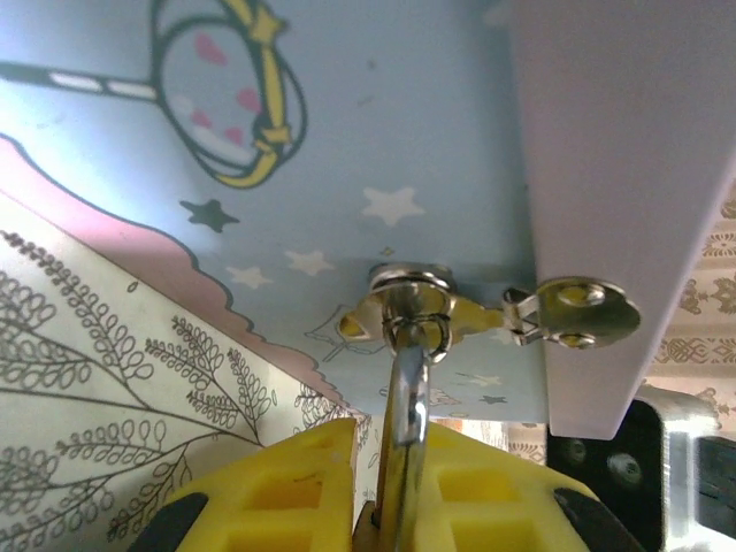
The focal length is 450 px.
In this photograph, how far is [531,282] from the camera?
6.4cm

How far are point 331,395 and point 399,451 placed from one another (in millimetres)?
66

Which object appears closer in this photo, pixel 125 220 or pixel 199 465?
pixel 125 220

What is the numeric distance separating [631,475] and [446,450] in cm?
8.6

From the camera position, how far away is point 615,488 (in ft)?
0.432

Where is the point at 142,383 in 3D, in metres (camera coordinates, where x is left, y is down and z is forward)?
(0.037, 0.017, 0.071)

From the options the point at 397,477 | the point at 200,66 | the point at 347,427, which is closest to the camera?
the point at 200,66

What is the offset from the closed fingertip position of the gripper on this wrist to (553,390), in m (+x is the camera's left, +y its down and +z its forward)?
(-0.038, -0.010, 0.004)

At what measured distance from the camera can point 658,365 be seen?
57.0cm

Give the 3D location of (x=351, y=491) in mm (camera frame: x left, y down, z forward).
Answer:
(3, 31, 65)

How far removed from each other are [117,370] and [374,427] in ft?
0.343

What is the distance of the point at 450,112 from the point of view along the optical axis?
0.042 metres

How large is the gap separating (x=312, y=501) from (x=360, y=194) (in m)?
0.051

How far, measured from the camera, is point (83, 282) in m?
0.063

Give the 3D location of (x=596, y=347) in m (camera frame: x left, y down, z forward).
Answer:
(-0.038, 0.012, 0.076)

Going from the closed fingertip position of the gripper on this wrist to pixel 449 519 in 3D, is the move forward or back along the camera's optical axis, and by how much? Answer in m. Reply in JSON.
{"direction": "back", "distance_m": 0.036}

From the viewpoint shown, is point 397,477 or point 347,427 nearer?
point 397,477

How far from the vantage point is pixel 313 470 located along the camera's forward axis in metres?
0.071

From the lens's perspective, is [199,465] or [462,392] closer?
[199,465]

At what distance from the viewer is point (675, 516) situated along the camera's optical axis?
116 millimetres

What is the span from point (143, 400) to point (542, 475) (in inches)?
2.48

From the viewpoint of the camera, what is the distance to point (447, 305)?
0.221 ft

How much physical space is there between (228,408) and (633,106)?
84mm

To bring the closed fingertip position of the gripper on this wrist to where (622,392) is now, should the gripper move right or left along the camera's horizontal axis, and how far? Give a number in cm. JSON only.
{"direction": "right", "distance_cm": 5.0}

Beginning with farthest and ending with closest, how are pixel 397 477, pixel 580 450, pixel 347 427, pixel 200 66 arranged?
pixel 580 450, pixel 347 427, pixel 397 477, pixel 200 66

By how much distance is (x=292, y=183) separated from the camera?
0.053m

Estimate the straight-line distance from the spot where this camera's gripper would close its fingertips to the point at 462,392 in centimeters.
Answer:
3.1
